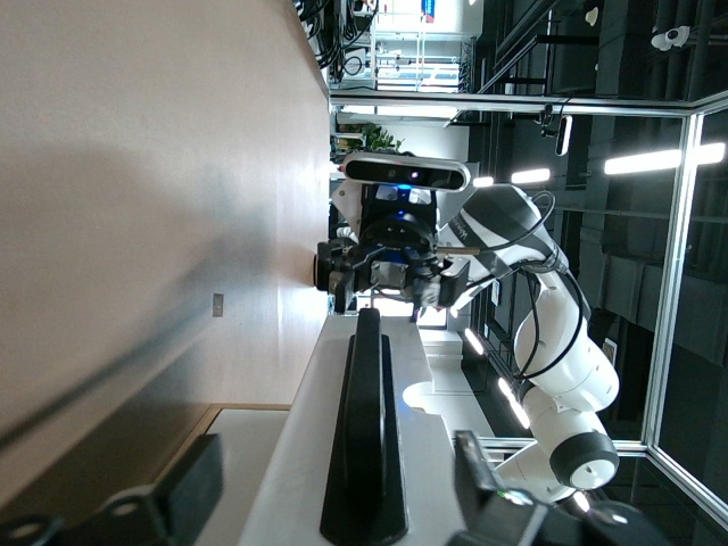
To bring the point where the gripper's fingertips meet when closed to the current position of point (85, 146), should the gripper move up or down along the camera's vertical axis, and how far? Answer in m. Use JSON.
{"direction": "up", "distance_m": 0.131}

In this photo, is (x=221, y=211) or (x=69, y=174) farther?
(x=221, y=211)

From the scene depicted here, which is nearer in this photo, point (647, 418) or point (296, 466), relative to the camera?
point (296, 466)

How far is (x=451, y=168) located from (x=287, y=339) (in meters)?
0.535

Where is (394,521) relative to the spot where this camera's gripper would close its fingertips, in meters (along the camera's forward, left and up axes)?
(0.003, -0.020, -0.031)

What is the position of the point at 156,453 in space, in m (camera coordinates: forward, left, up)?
(0.315, 0.152, -0.126)

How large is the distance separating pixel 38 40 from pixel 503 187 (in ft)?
1.737

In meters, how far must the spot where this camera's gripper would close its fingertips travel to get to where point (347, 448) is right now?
0.024

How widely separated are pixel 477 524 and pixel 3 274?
0.203 metres

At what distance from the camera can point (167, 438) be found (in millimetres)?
330

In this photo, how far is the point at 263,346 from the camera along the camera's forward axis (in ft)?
2.065

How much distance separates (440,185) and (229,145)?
22.8 cm

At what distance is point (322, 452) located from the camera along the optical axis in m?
0.208

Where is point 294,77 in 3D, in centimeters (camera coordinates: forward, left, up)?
(81.6, 13.7, 37.2)

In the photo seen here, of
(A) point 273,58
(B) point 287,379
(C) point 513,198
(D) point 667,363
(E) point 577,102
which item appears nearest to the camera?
(C) point 513,198

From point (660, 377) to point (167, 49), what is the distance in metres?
1.713

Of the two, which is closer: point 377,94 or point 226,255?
point 226,255

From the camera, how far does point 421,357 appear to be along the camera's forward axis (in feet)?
0.995

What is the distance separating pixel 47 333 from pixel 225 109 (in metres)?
0.308

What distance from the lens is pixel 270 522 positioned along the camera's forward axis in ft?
0.553

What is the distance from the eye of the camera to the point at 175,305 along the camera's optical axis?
341 millimetres

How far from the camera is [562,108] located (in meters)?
1.352

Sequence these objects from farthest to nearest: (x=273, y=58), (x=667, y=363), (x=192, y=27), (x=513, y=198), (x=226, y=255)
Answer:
1. (x=667, y=363)
2. (x=273, y=58)
3. (x=513, y=198)
4. (x=226, y=255)
5. (x=192, y=27)

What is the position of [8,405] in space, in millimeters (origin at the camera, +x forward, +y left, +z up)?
(186, 152, -54)

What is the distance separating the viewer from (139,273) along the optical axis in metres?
0.286

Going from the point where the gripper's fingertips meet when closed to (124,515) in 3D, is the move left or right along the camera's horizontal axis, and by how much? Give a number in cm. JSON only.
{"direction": "left", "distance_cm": 4.7}

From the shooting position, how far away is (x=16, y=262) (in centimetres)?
18.7
